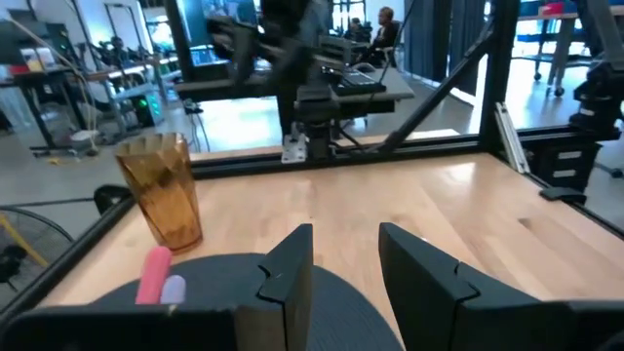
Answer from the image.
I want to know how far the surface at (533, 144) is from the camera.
Approx. 67.0 cm
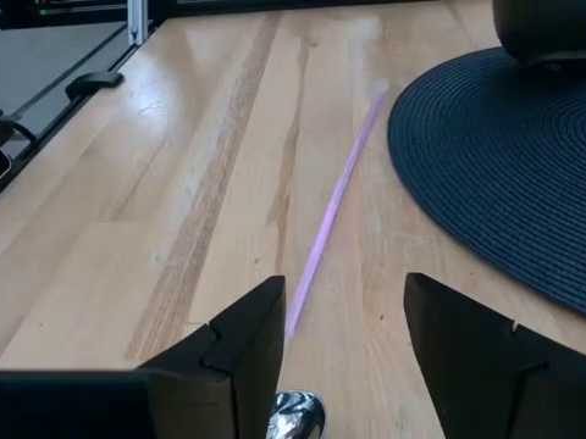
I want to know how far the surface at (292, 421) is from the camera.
Approx. 15.1 cm
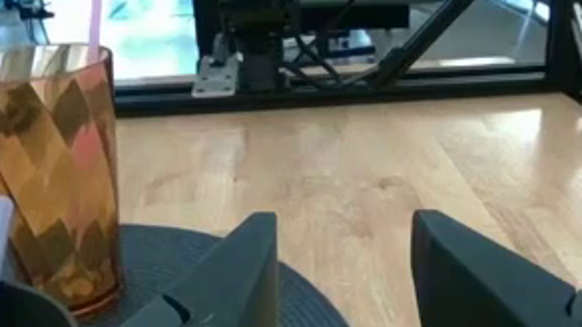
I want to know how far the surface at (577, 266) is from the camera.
Approx. 43.7 cm
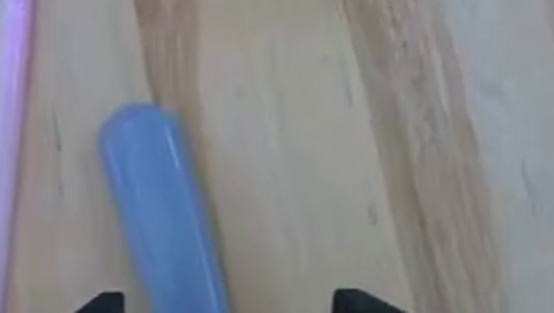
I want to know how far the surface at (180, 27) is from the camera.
Approx. 14.4 cm
